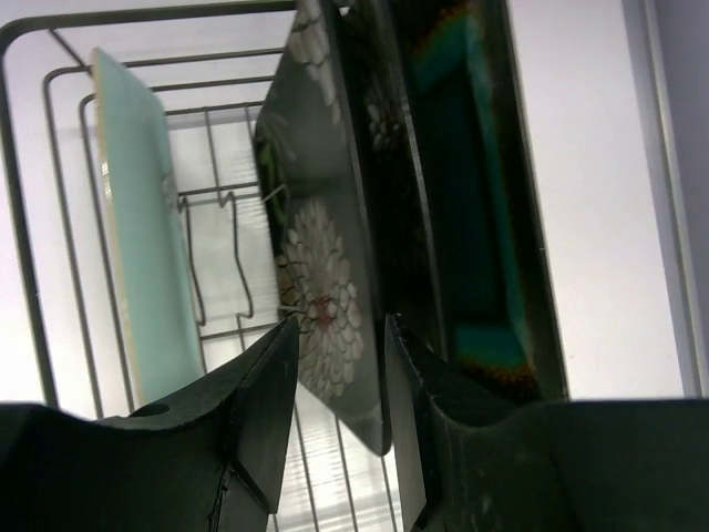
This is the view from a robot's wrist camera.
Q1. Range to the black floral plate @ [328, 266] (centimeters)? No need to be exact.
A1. 20 cm from the camera.

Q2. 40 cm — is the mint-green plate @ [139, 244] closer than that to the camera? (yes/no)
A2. yes

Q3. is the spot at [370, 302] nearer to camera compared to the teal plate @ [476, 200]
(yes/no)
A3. yes

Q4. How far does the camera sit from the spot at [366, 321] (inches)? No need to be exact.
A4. Looks like 7 in.

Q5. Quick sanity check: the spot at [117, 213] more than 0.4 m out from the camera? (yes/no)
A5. no

